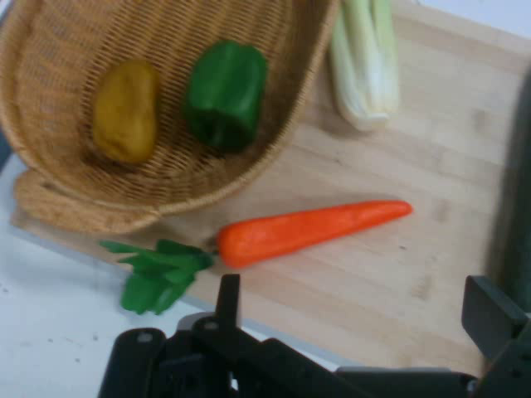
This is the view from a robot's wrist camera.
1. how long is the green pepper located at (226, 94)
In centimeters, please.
9.8 cm.
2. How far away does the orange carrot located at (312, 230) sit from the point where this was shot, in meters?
0.426 m.
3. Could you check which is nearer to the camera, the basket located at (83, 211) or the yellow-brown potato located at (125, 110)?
The basket.
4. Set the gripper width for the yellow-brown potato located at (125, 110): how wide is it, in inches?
2.1 in.
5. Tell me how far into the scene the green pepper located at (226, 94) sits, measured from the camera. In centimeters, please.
41.1 cm.
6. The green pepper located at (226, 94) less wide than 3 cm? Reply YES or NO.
NO.
